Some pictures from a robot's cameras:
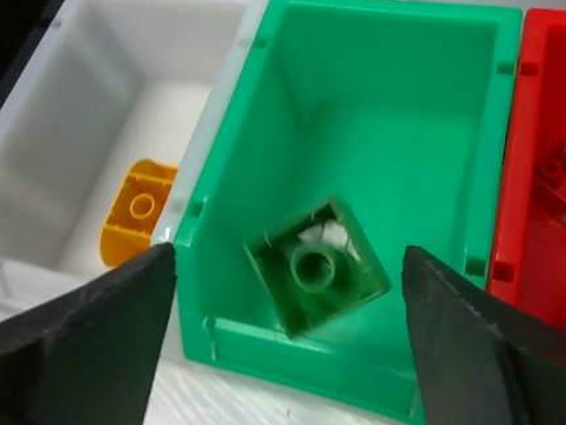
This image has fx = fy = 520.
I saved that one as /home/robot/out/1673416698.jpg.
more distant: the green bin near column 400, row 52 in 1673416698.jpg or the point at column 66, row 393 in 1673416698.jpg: green bin near column 400, row 52 in 1673416698.jpg
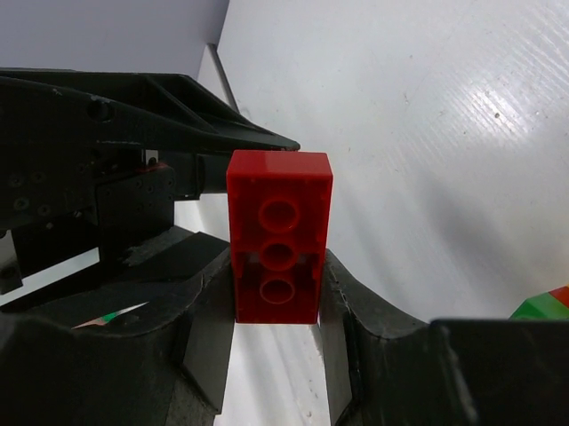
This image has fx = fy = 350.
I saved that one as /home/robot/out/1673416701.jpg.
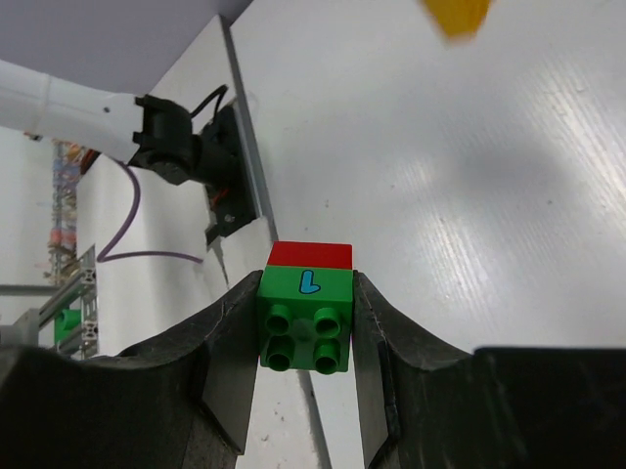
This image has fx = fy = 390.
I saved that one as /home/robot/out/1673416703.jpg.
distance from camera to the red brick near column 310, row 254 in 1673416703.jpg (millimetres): 143
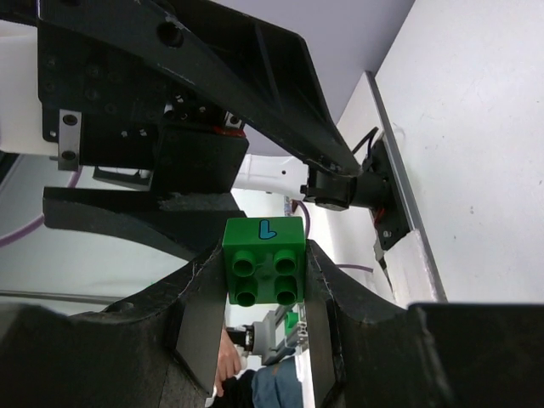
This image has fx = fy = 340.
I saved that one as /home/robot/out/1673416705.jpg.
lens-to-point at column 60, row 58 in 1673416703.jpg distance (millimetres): 662
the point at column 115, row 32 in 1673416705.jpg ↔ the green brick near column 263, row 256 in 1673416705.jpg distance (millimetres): 94
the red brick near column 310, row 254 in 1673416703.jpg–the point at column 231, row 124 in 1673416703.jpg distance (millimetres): 474
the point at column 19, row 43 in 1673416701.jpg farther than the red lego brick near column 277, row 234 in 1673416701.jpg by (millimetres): 471
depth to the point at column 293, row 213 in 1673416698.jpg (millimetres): 291
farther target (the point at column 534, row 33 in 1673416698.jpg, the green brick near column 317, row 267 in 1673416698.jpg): point at column 534, row 33 in 1673416698.jpg
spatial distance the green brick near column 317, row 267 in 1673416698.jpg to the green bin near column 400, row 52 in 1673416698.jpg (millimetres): 146
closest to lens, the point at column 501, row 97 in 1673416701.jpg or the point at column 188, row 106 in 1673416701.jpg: point at column 188, row 106 in 1673416701.jpg
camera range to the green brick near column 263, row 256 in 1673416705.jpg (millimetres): 127
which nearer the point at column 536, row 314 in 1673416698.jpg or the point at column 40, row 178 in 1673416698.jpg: point at column 536, row 314 in 1673416698.jpg
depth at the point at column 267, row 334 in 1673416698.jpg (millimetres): 221
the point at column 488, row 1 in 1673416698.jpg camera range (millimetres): 296
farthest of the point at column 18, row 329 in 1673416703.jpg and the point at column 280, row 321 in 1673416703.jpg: point at column 18, row 329 in 1673416703.jpg
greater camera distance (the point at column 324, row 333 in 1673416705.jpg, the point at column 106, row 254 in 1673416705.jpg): point at column 106, row 254 in 1673416705.jpg
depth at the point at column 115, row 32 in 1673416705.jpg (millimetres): 112
